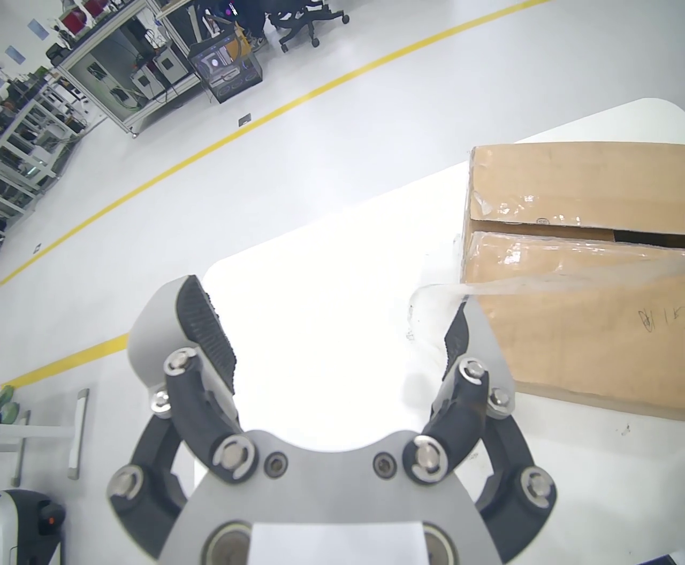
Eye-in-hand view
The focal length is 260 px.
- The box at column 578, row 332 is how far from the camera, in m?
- Approximately 0.18 m
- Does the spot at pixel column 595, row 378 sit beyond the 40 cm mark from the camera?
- No
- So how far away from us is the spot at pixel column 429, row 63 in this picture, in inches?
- Approximately 63 in
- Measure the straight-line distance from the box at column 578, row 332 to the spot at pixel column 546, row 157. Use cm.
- Approximately 18 cm
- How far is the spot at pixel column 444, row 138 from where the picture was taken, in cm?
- Approximately 130 cm
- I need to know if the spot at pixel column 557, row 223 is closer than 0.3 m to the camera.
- Yes
